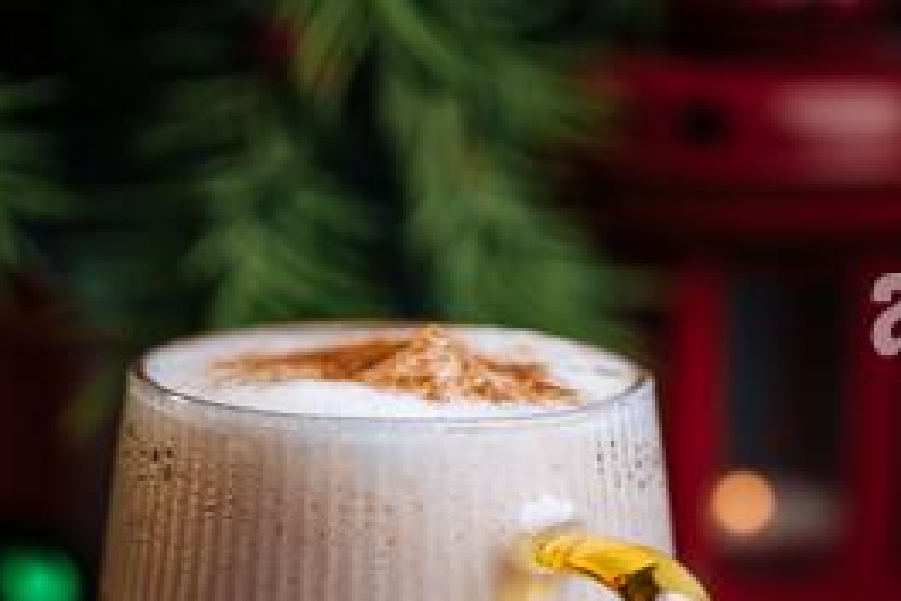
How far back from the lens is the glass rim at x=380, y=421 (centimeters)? 50.3 centimeters
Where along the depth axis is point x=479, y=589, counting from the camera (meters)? 0.509 meters
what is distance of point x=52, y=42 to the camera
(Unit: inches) 26.6 inches
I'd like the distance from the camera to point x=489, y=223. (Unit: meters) 0.644 meters
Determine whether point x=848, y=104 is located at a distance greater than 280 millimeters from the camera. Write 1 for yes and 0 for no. 1
